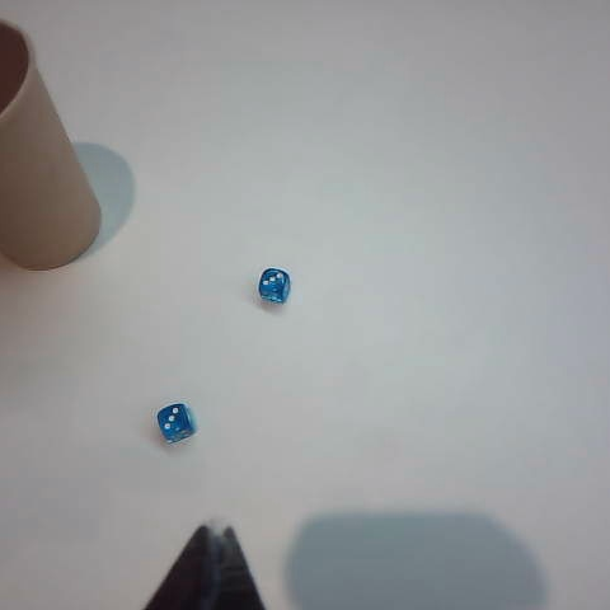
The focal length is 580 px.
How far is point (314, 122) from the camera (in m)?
0.312
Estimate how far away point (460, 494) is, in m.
0.217
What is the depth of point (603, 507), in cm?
20.9
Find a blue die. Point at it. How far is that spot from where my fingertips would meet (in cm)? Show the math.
Where the fingertips would meet: pixel (215, 528), depth: about 9.6 cm
Blue die: pixel (176, 418), depth: about 23.2 cm
Forward = object depth - fingertip depth = 23.2 - 9.6 = 13.6 cm
Right of the fingertips: about -2.8 cm
Down from the fingertips: about 0.9 cm
Total distance = sqrt(forward^2 + right^2 + down^2) = sqrt(13.6^2 + (-2.8)^2 + 0.9^2) = 13.9 cm
